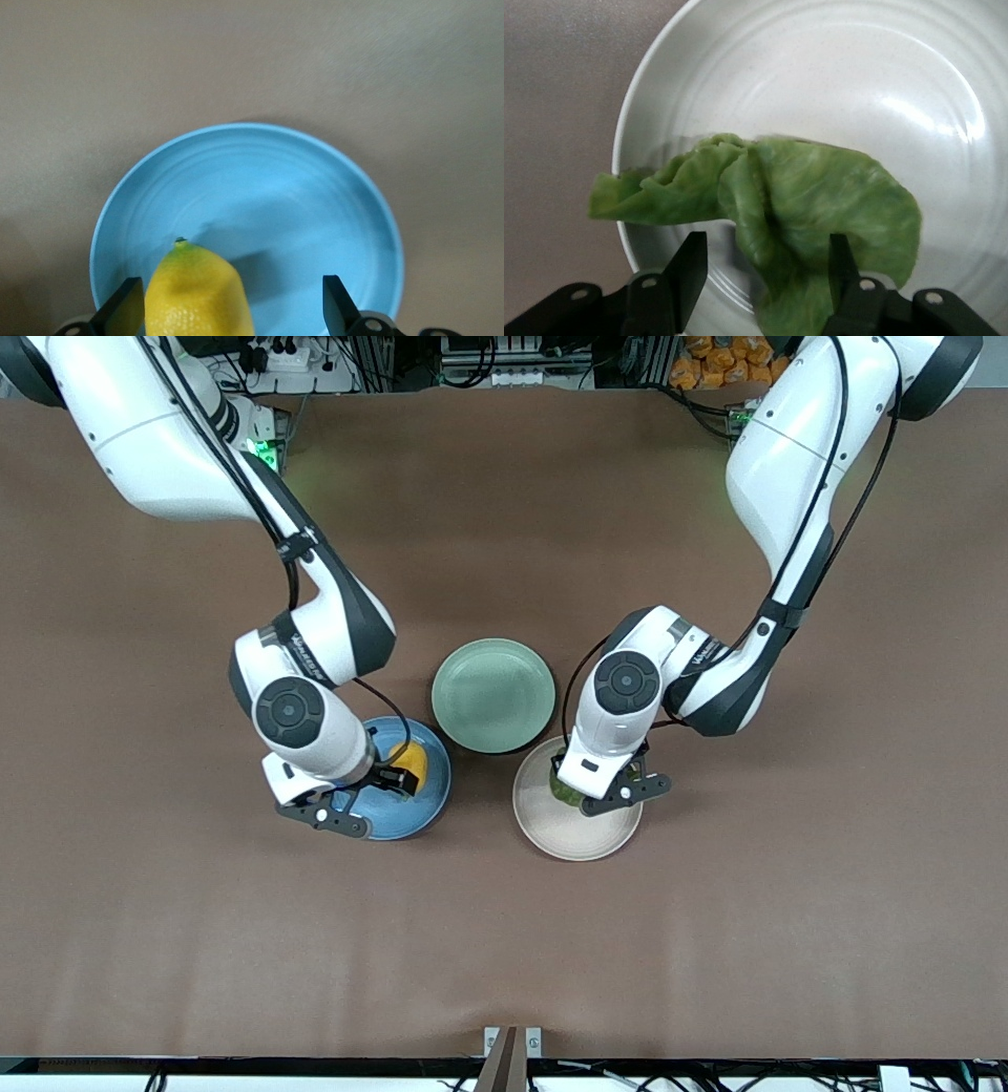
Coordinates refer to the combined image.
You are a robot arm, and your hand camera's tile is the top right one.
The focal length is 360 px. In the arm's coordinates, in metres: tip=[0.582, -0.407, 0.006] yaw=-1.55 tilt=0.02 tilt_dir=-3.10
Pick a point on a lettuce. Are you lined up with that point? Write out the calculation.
Lettuce: pixel (796, 205)
Going straight down, the gripper lands at: (767, 262)
Error right in the picture ≈ 0.015 m
Error up in the picture ≈ 0.031 m
Picture right, in the arm's axes = (cos(yaw), sin(yaw)) = (cos(-1.55), sin(-1.55)) = (0.021, -1.000)
Picture up, in the arm's axes = (-sin(yaw), cos(yaw)) = (1.000, 0.021)
Move = error right * picture right + error up * picture up = 0.015 * (0.021, -1.000) + 0.031 * (1.000, 0.021) = (0.031, -0.014) m
Target = tip + move = (0.582, -0.407) + (0.031, -0.014) = (0.613, -0.421) m
Distance to move = sqrt(0.031^2 + (-0.014)^2) = 0.034 m
Lined up (within 0.02 m)? 0.034 >= 0.02, so no
